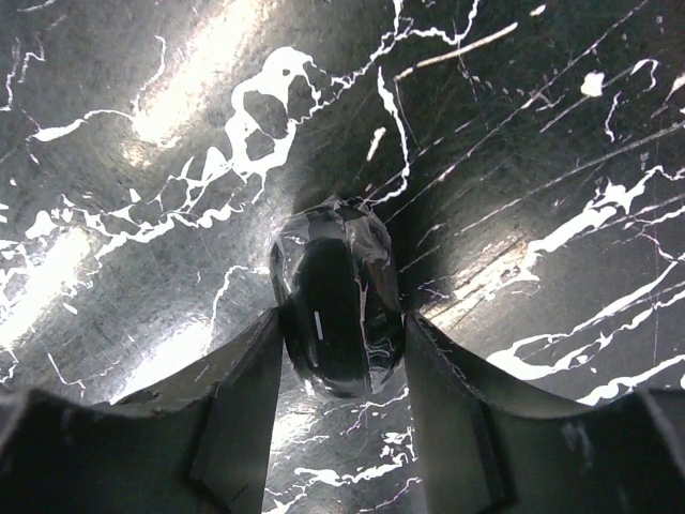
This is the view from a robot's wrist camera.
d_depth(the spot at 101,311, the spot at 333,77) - 4.5 cm.
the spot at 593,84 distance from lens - 12.0 cm.
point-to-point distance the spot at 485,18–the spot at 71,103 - 13.3 cm.
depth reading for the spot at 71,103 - 13.7 cm.
